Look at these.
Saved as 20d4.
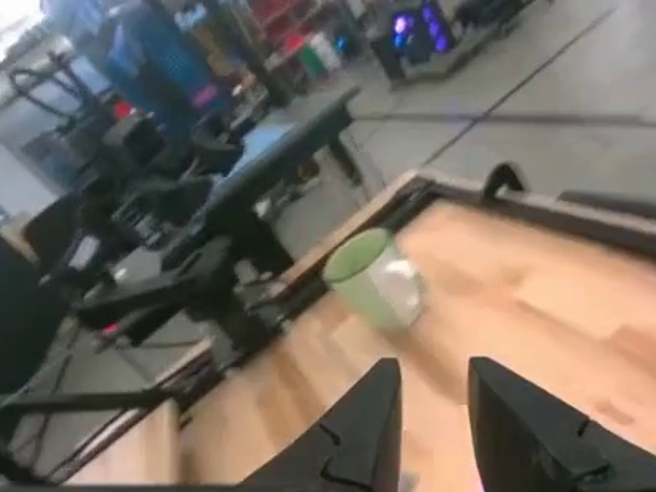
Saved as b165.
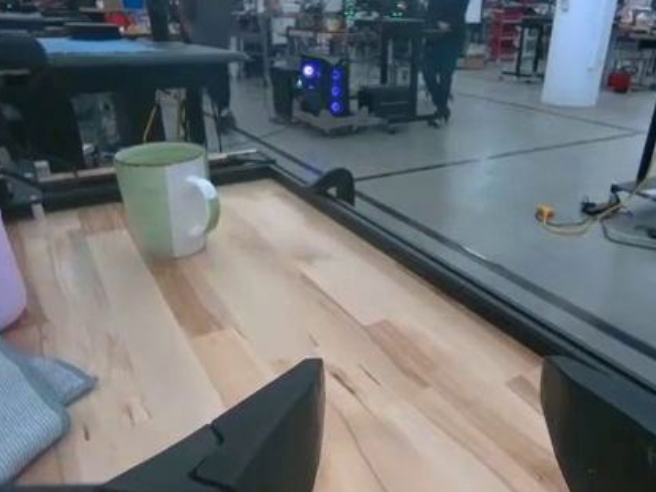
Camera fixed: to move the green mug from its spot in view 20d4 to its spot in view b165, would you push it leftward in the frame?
Yes
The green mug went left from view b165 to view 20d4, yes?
No
